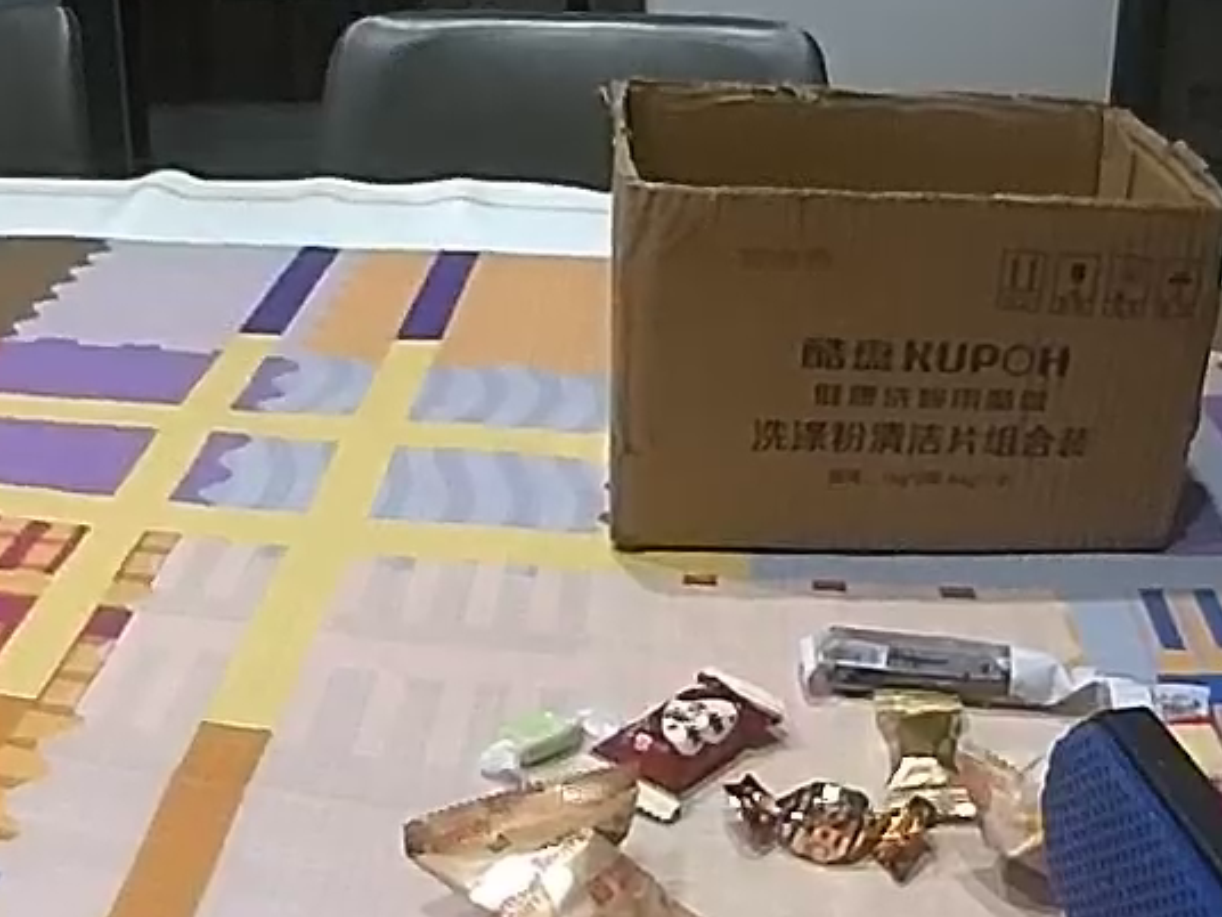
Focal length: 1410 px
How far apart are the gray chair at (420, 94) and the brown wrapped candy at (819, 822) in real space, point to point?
approximately 0.716 meters
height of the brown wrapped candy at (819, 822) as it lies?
approximately 0.020 meters
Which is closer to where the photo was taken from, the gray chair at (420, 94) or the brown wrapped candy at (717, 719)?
the brown wrapped candy
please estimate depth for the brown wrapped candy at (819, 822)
approximately 0.376 meters
